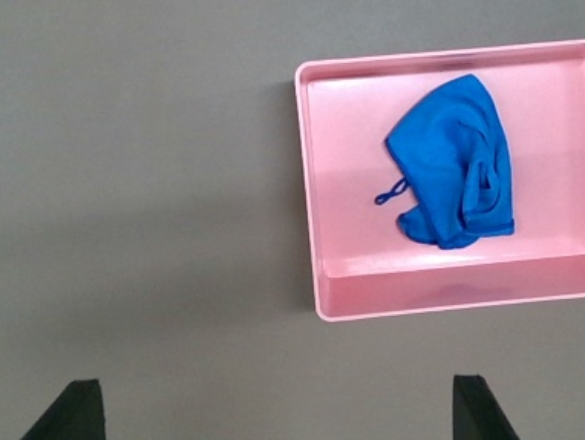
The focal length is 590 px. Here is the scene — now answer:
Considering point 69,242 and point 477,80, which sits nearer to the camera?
point 477,80

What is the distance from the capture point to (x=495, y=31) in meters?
0.603

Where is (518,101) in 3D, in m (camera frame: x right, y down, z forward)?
(0.243, -0.127, 0.620)

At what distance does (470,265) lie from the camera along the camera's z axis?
0.656 m

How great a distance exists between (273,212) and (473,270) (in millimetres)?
227

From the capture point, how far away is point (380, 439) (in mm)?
698

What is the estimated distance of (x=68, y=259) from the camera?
66.3 cm

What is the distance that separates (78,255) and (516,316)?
0.491 meters

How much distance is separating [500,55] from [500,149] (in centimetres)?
9.7

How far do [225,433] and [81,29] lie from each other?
47.2 cm

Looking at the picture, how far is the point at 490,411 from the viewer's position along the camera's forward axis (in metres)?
0.131

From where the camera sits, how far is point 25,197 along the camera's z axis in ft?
2.131

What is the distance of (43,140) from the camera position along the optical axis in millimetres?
637

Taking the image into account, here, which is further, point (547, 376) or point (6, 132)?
point (547, 376)

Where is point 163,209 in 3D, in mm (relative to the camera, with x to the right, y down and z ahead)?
(-139, -13, 649)

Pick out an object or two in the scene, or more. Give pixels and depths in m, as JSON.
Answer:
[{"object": "trash", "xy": [452, 178], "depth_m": 0.611}, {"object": "pink bin", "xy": [467, 296], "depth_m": 0.588}]

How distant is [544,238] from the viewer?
65.0cm
